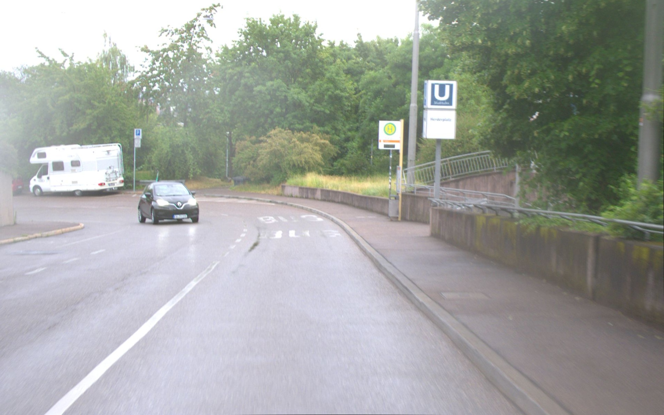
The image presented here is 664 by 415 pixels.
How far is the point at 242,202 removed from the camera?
58.2 meters

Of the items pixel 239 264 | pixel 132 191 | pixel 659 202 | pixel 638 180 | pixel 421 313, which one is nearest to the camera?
pixel 659 202

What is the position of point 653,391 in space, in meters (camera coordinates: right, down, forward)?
(2.28, 1.32, 8.35)

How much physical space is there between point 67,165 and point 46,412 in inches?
2548

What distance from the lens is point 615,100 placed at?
18.2 meters

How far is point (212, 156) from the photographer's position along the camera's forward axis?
243 feet

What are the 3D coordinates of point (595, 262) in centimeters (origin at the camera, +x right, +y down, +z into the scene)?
(316, 70, 1411)

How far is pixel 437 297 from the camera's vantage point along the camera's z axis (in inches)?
583

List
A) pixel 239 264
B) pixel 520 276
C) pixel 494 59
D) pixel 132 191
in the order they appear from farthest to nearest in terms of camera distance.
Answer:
pixel 132 191 > pixel 239 264 > pixel 494 59 > pixel 520 276

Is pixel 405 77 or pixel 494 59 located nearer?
pixel 494 59

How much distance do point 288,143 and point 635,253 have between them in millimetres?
51503

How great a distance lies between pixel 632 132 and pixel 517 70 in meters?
2.16

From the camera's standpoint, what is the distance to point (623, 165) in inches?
729

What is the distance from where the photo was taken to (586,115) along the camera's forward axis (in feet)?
69.8

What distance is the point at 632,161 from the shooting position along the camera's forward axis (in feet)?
60.2

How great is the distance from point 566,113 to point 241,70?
168 feet

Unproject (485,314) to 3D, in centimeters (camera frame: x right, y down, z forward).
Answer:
(170, 120, 1294)

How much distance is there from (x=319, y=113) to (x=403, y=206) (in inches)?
1155

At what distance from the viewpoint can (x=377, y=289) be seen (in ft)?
56.1

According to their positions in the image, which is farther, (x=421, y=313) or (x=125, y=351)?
(x=421, y=313)

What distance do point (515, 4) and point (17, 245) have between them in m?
16.7

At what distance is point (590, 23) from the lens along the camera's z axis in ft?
57.9

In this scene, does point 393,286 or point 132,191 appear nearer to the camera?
point 393,286
